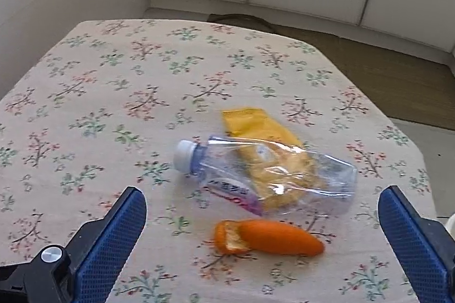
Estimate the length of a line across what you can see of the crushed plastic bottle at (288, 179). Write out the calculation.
True span ≈ 17.6 cm
Opposite edges: (176, 169), (355, 186)
Apparent span = sqrt((355 - 176)^2 + (186 - 169)^2) = 180 px
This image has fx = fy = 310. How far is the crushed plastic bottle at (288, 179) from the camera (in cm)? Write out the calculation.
Distance = focal length * true span / apparent span = 310 * 17.6 / 180 = 30.3 cm
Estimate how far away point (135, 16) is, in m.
1.037
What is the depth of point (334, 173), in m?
0.297
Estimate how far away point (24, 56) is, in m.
0.520
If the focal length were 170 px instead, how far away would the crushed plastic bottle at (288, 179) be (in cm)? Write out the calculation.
Distance = focal length * true span / apparent span = 170 * 17.6 / 180 = 16.6 cm
